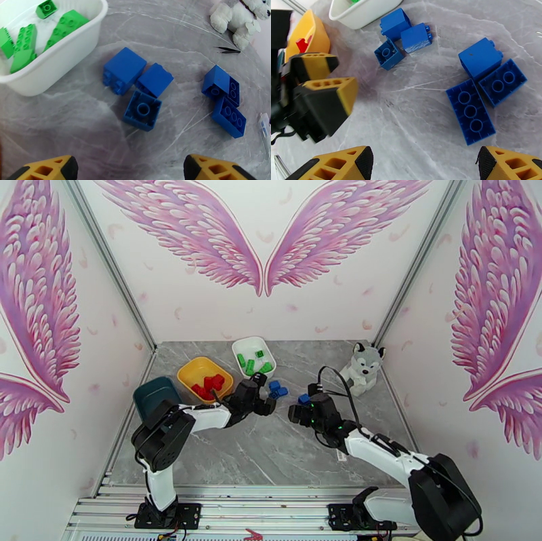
1. Straight-line distance, gripper fingertips to the long blue brick near (470, 112)?
0.082 m.
